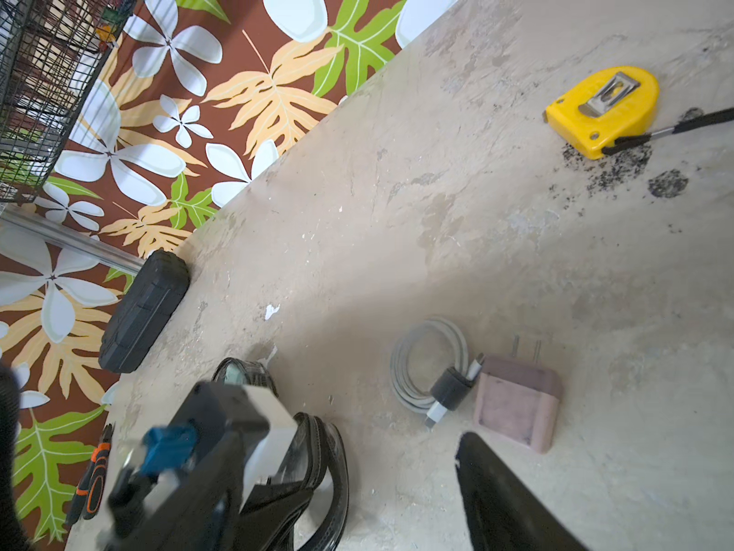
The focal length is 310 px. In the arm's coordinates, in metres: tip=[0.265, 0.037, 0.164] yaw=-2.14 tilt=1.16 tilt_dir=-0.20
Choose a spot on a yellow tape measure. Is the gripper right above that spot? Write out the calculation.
Yellow tape measure: at (605, 109)
Where the gripper would land: (506, 468)
Gap right in the image ≈ 0.126 m
Gap up in the image ≈ 0.200 m
Image right, in the arm's axes = (cos(yaw), sin(yaw)) = (cos(-2.14), sin(-2.14)) = (-0.539, -0.842)
Image up, in the arm's axes = (-sin(yaw), cos(yaw)) = (0.842, -0.539)
Move = gap right × image right + gap up × image up = 0.126 × (-0.539, -0.842) + 0.200 × (0.842, -0.539) = (0.100, -0.214) m
Goal = tip + move = (0.265, 0.037) + (0.100, -0.214) = (0.365, -0.177) m
Length of the move = √(0.100² + (-0.214)²) = 0.236 m
Lined up (within 0.02 m)? 0.236 ≥ 0.02, so no
